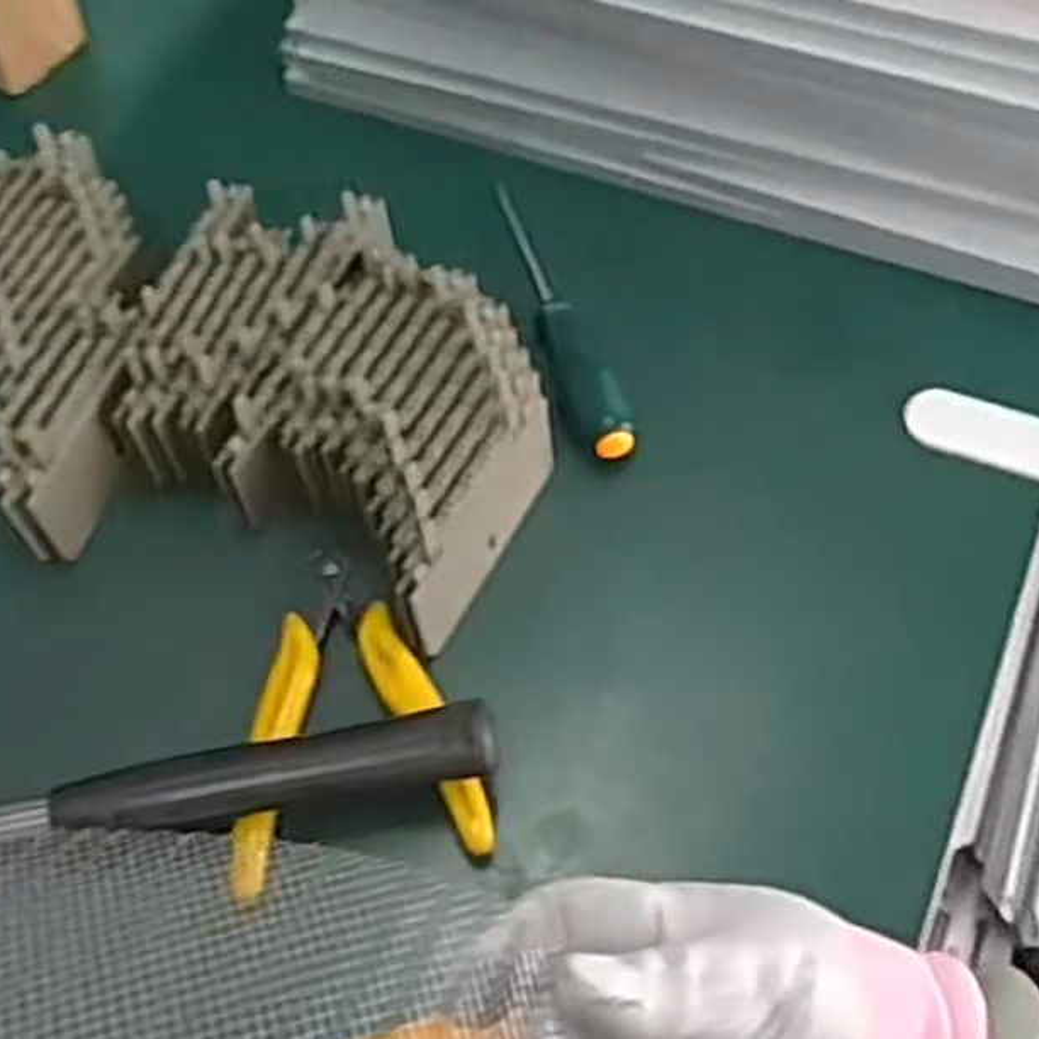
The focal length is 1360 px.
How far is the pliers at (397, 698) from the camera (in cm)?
43.4
